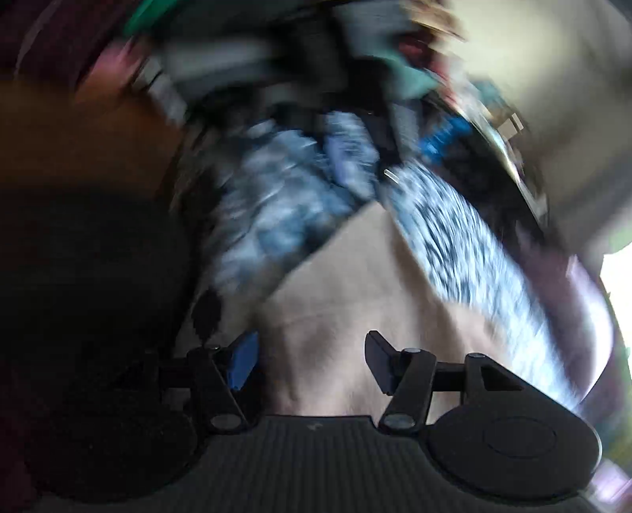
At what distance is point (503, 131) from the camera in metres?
1.28

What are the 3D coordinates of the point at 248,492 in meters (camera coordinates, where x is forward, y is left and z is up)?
(0.036, 0.011, -0.039)

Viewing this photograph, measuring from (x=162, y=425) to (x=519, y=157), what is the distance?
2.02 m

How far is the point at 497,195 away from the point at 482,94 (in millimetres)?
729

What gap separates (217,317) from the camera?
0.566 ft

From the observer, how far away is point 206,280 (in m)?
0.18

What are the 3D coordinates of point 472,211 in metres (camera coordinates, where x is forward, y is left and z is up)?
(0.794, -0.471, 0.138)

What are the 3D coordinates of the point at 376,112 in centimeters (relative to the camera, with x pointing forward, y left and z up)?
(18.4, -4.2, 10.0)

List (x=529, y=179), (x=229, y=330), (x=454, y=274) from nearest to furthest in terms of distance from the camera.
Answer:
(x=229, y=330), (x=454, y=274), (x=529, y=179)

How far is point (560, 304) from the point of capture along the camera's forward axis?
0.92 metres

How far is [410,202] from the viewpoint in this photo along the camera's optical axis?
1.544ft

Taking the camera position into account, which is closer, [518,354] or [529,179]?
[518,354]

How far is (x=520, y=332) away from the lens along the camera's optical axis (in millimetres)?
594

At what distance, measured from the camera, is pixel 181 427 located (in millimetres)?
49

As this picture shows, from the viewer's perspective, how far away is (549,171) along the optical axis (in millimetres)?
1557

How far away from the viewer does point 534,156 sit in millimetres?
1706

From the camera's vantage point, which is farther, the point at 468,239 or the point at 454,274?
the point at 468,239

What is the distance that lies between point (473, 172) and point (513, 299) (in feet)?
4.78

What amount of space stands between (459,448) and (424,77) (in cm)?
118.6

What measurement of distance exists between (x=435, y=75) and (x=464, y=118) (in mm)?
246

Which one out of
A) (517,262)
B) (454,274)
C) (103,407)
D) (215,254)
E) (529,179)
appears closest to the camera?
(103,407)

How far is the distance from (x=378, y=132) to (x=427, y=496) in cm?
21.2

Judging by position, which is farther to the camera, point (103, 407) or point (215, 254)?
point (215, 254)
